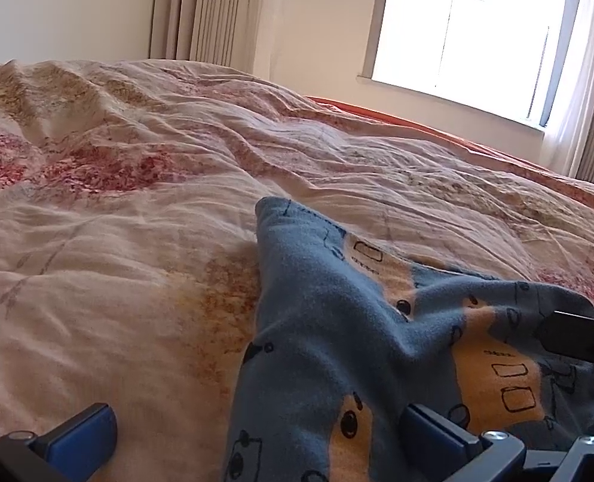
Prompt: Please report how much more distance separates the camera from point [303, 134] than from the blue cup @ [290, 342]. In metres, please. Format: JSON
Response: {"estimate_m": null}

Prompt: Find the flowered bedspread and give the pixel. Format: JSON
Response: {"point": [15, 225]}

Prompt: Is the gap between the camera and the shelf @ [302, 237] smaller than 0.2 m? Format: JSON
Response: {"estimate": null}

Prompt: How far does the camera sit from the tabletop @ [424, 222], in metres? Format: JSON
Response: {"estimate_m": null}

